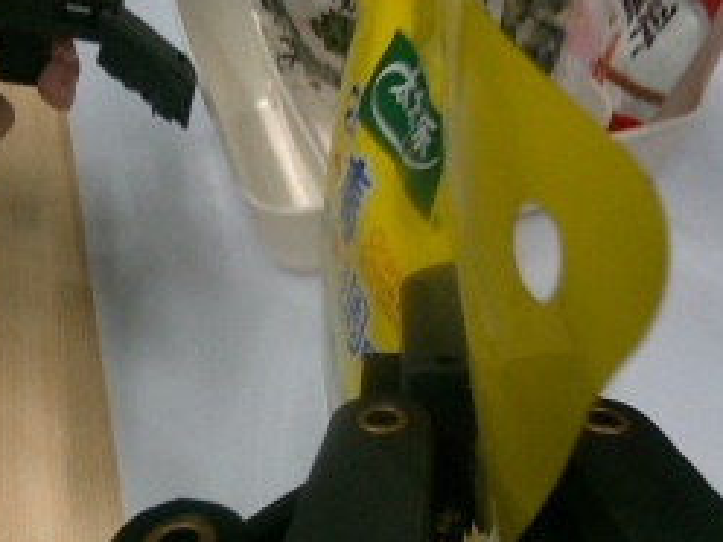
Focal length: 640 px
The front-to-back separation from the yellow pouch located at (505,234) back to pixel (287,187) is 26 centimeters.
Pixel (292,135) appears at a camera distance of 34 centimeters.
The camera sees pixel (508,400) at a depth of 7 centimeters.
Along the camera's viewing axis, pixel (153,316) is 28 centimeters out.
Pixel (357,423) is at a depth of 7 centimeters.
